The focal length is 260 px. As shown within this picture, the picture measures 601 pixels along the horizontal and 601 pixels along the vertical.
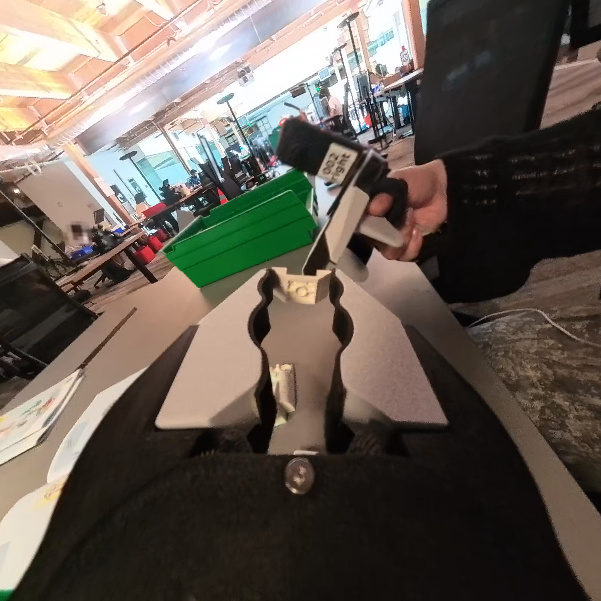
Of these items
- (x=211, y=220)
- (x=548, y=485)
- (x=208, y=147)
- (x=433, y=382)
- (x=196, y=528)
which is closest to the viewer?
(x=196, y=528)

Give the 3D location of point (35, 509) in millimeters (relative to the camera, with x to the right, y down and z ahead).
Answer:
(-225, 178, 224)

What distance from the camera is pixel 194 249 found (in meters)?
0.49

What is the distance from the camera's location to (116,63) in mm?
4355

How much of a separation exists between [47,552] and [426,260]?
13.68 inches

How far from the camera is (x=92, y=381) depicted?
0.42 m

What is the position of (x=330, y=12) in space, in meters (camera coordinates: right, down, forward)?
(0.547, -5.372, 4.795)

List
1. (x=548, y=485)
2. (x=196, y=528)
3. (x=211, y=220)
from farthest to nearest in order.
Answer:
(x=211, y=220) → (x=548, y=485) → (x=196, y=528)

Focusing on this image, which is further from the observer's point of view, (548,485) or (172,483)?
(548,485)

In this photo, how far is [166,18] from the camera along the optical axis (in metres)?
4.15

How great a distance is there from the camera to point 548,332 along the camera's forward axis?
0.964 feet

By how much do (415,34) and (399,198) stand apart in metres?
6.46

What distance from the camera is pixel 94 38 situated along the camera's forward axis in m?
4.09

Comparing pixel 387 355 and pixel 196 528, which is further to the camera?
pixel 387 355

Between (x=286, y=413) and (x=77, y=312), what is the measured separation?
2341mm

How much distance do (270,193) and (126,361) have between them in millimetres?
459

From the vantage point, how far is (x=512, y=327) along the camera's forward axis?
0.33 metres

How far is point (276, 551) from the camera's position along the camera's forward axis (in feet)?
0.14

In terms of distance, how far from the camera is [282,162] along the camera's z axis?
0.28 m

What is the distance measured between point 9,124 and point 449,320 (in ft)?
25.29

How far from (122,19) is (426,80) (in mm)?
6273

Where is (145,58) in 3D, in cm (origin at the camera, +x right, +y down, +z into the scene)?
(-278.2, -433.5, 464.2)

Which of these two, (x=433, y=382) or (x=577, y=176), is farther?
(x=577, y=176)
